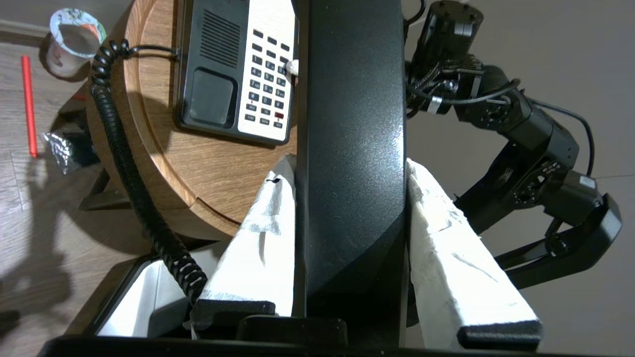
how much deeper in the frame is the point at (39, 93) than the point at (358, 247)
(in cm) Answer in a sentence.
The gap is 64.6 centimeters.

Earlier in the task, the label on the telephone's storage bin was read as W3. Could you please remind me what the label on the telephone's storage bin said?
The label on the storage bin said W3.

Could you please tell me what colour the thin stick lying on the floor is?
The thin stick on the floor is red.

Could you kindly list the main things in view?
Telephone base, black handset, coiled cord, round wooden table, cup, thin stick, plastic wrapper, robot arm, gripper fingers

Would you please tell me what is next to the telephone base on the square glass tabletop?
The tabletop is round and wooden, not square glass.

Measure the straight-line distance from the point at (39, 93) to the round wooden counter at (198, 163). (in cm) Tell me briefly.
~66.7 centimeters

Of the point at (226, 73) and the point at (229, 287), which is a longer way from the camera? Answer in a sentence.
My answer is the point at (226, 73).

